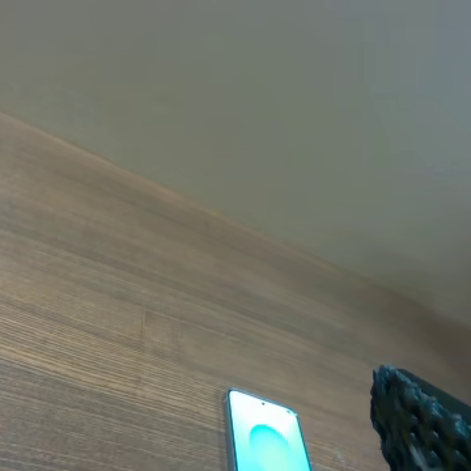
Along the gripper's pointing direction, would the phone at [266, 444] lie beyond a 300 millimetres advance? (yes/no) no
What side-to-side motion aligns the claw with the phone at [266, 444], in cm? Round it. 6 centimetres to the right
